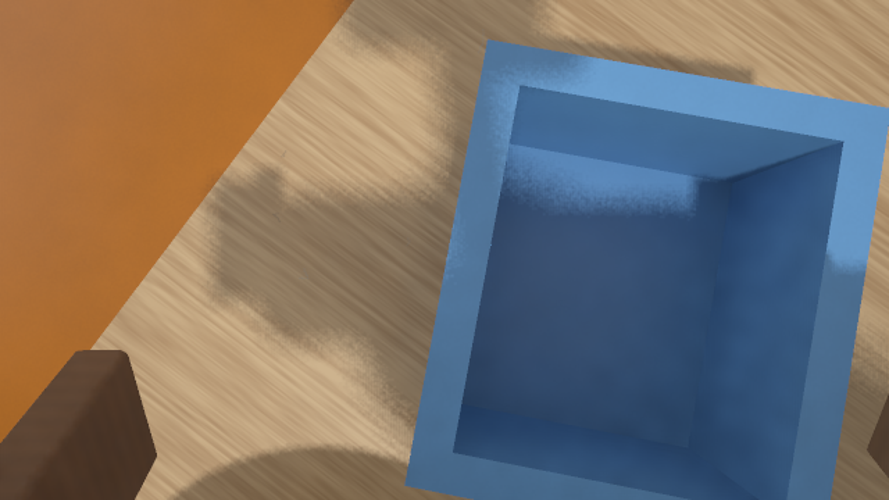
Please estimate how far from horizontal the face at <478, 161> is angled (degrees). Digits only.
0
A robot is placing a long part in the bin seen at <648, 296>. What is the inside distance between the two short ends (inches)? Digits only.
3
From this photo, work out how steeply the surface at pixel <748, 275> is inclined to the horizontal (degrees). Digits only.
90
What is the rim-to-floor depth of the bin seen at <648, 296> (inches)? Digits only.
2
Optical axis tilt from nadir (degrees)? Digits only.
3
